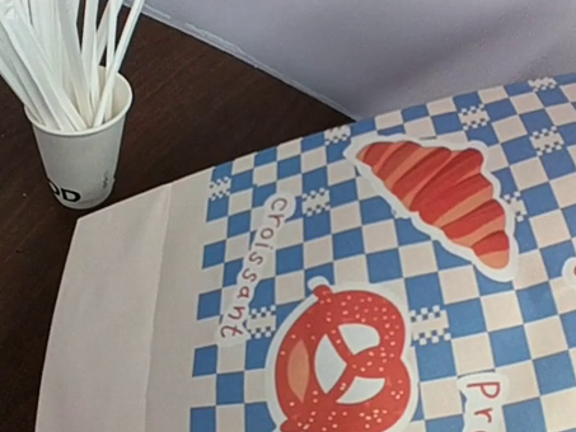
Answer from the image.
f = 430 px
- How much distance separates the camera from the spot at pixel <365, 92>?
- Approx. 613mm.
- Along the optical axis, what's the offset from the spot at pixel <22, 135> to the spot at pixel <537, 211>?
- Approx. -254mm.
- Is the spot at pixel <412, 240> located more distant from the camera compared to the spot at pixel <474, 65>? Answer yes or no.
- No.
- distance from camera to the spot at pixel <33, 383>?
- Approx. 270mm.
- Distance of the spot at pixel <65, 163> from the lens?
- Approx. 314mm.
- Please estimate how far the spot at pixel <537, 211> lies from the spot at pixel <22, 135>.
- Approx. 466mm.
